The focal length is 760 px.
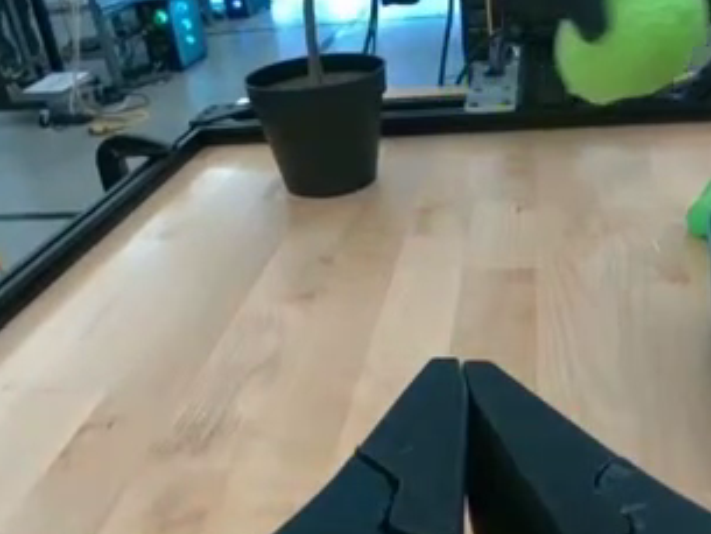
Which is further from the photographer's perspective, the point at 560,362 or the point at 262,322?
the point at 262,322

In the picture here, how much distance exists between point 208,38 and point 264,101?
210.06 inches

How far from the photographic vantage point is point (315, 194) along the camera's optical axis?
0.654 metres

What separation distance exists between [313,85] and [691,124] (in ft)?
1.187

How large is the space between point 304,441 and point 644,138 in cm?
47.2

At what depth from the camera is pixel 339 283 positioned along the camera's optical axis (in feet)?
1.680

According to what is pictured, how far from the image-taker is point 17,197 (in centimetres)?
338.9

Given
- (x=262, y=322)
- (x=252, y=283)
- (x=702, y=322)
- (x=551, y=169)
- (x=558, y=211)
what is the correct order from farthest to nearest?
(x=551, y=169) → (x=558, y=211) → (x=252, y=283) → (x=262, y=322) → (x=702, y=322)

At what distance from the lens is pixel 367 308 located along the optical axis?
1.570 feet

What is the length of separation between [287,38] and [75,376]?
503.8 centimetres

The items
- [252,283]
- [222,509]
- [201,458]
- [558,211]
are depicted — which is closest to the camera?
[222,509]

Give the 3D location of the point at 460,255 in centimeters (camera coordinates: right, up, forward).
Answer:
(7.4, 0.8, 52.3)

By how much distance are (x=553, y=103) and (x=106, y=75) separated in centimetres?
453.1

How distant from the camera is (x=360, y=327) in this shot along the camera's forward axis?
459 millimetres

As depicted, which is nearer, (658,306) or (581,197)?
(658,306)

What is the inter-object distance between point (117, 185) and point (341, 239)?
0.243 m

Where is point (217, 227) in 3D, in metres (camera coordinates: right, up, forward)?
(-0.111, 0.032, 0.626)

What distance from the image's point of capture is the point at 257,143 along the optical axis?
80.9cm

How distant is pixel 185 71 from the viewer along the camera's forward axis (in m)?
4.965

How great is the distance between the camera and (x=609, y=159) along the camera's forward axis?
651mm

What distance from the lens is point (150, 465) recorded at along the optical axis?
37.4cm

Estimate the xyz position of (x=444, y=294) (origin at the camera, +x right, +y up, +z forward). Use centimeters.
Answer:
(5.7, -1.8, 48.0)

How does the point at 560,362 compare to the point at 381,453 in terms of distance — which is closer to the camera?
the point at 381,453
